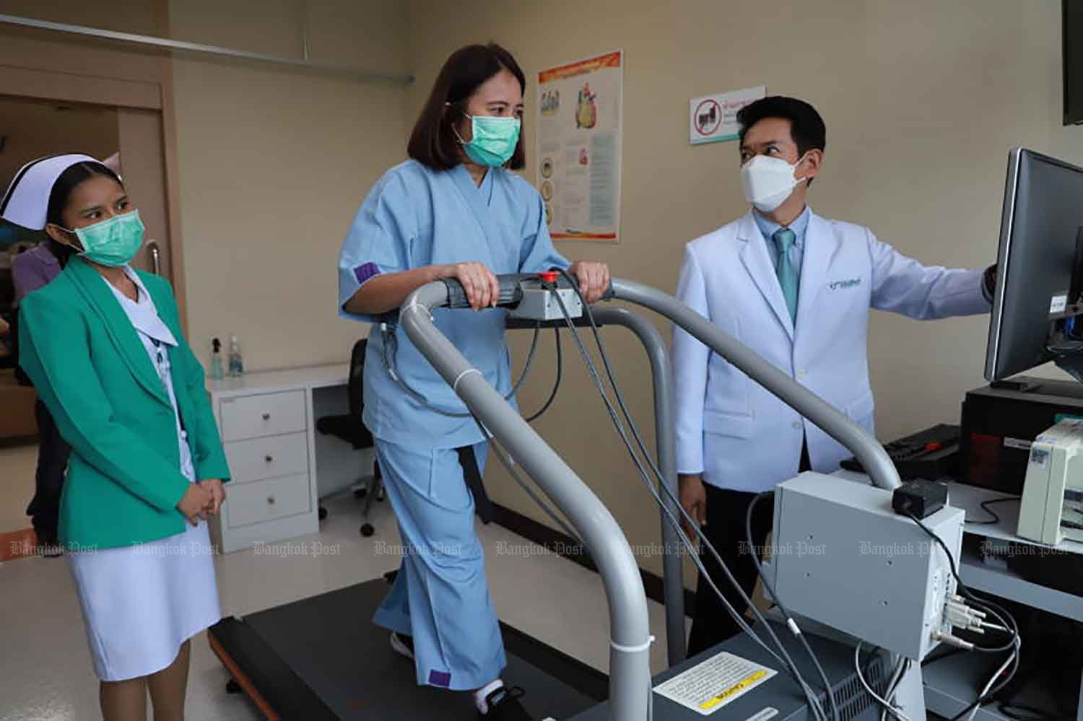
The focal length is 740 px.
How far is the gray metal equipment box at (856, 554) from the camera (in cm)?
95.3
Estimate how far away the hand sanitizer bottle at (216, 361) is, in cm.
380.9
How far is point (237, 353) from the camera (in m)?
3.846
